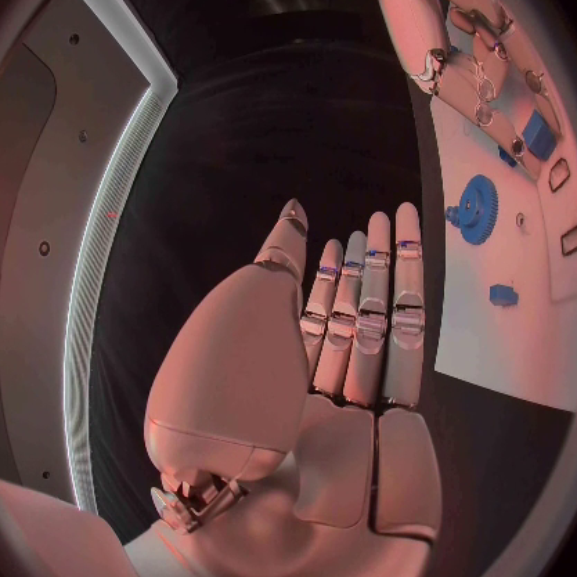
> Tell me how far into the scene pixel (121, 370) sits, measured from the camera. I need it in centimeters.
That's 71.3 cm.
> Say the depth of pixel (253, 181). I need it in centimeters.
Close to 67.6 cm.
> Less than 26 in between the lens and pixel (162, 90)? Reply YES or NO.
NO
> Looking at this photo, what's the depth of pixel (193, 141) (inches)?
About 32.7 in.
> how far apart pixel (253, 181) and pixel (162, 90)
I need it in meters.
Just about 1.233 m.
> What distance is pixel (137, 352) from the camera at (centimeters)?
Maybe 70.4 cm.
